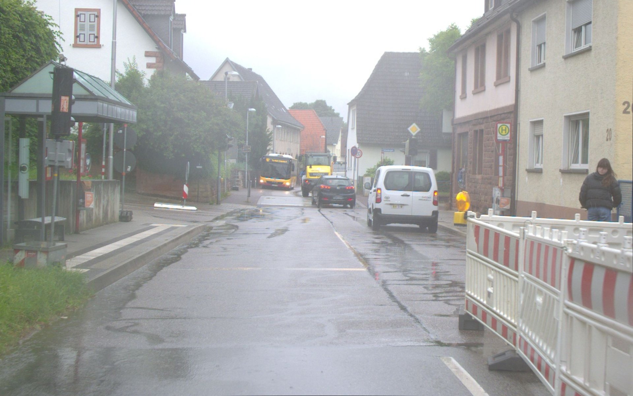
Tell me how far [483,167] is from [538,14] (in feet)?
32.9

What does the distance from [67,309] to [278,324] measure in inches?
96.5

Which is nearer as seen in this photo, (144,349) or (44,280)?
(144,349)

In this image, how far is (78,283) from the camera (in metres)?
13.2

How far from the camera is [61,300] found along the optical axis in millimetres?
12195

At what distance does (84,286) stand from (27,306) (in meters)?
2.65

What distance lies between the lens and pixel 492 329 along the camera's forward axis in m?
10.9

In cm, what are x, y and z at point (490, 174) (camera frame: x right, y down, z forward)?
(628, -69, 4026)

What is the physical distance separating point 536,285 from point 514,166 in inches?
1116

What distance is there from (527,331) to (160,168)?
3922 cm

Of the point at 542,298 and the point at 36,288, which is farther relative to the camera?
the point at 36,288

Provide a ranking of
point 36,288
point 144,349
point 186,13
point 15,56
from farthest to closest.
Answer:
point 186,13 > point 15,56 > point 36,288 > point 144,349

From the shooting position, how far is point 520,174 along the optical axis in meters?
35.2

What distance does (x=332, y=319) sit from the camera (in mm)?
11877

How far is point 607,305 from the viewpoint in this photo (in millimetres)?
5997

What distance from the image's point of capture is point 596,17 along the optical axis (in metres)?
27.3

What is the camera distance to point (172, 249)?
2142 cm

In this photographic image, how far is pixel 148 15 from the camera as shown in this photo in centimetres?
4824

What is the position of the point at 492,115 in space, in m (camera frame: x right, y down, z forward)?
(6.26, -2.74, 39.80)

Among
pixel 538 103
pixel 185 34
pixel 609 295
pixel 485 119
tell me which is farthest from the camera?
pixel 185 34

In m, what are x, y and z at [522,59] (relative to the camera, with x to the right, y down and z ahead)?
(6.51, -4.16, 35.32)

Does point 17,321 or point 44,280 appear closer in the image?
point 17,321

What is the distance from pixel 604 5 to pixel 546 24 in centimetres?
650
